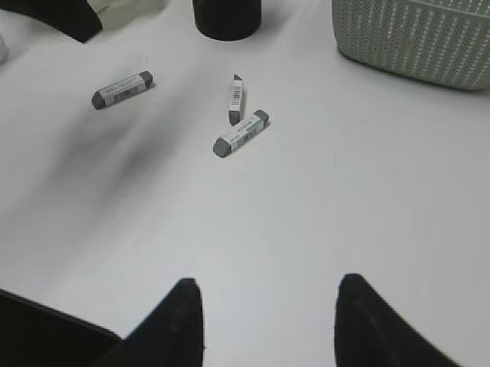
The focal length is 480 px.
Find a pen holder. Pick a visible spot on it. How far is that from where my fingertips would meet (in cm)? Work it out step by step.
Where the fingertips would meet: pixel (271, 315), depth ≈ 12.1 cm
Pen holder: pixel (226, 19), depth ≈ 51.9 cm
Forward = object depth - fingertip depth = 51.9 - 12.1 = 39.8 cm
Right of the fingertips ≈ -5.3 cm
Down from the fingertips ≈ -23.7 cm
Total distance = √(forward² + right² + down²) = √(39.8² + (-5.3)² + (-23.7)²) = 46.6 cm
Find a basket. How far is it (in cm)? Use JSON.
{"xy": [447, 43], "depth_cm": 44.3}
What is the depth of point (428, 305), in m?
0.352
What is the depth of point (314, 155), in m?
0.433
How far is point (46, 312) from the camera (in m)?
0.354
